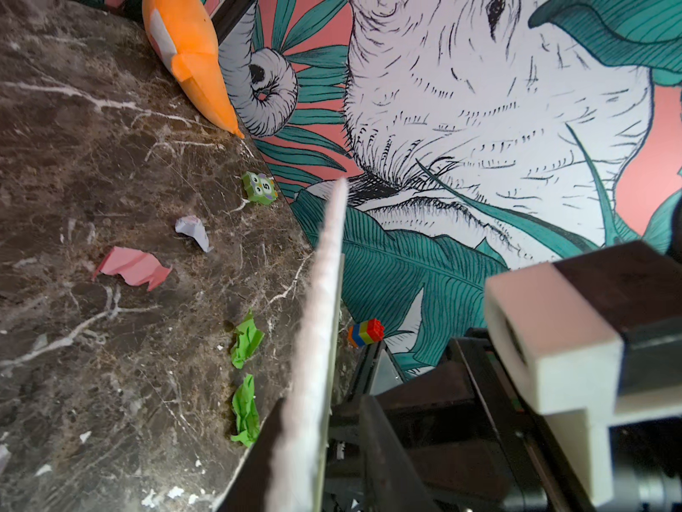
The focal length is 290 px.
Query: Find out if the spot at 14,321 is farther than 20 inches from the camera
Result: no
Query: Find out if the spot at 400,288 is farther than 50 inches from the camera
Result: no
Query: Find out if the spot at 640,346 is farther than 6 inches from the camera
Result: no
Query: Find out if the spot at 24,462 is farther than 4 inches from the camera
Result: yes
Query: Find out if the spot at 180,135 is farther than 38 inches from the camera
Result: no
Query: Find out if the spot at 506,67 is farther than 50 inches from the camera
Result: no
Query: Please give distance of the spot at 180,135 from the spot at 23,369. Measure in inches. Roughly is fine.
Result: 14 inches
